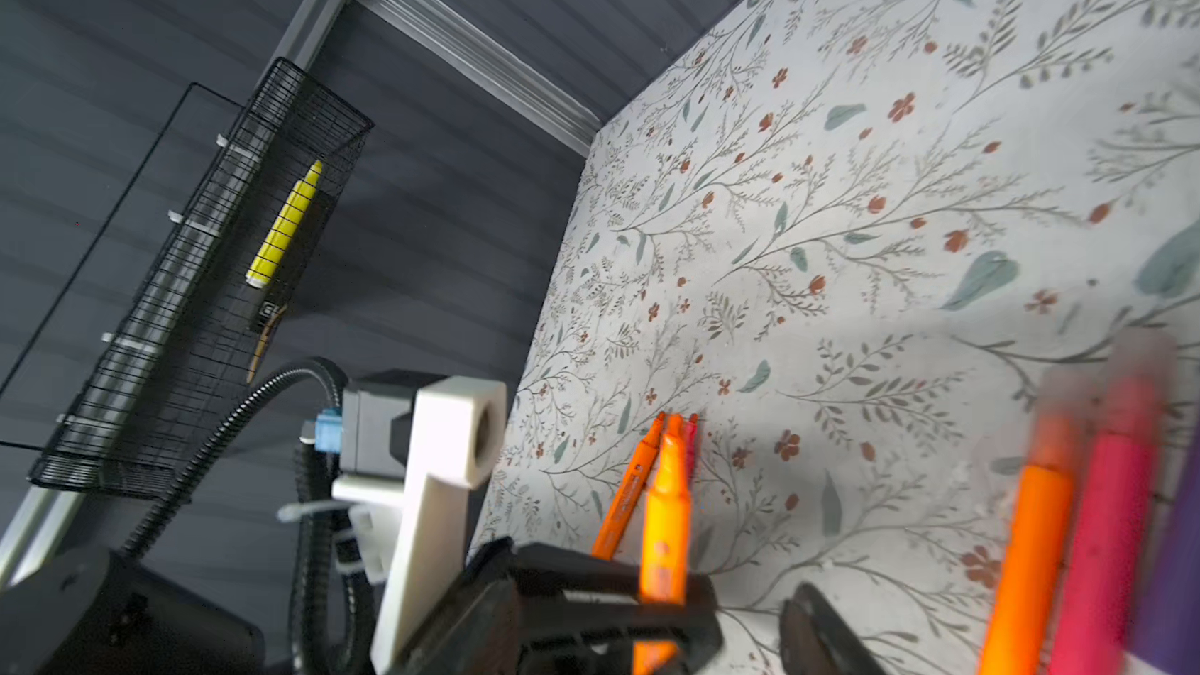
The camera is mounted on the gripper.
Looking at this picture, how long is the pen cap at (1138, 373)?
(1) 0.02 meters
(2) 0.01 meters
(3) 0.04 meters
3

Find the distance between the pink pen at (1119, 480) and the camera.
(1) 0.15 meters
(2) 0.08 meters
1

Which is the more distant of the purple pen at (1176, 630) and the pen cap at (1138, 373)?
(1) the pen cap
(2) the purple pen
1

